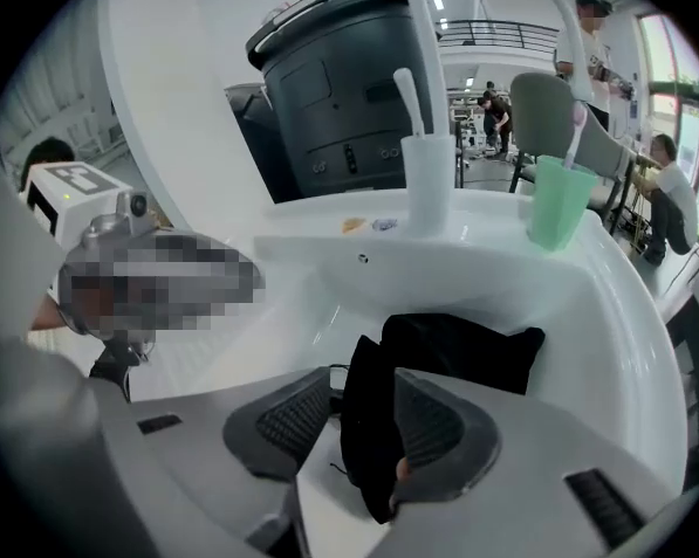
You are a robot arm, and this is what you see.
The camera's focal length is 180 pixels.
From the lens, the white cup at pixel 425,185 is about 16.4 cm away.
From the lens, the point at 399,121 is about 34.7 cm away.
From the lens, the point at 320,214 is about 34.5 cm away.
